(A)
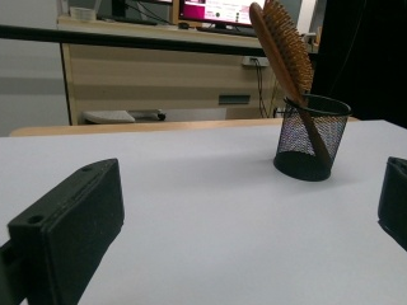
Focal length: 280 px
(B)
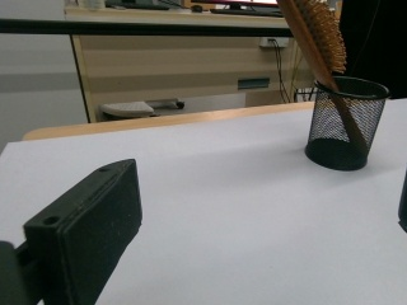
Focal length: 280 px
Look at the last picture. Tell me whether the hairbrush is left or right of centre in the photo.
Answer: right
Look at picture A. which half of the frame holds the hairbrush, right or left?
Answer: right
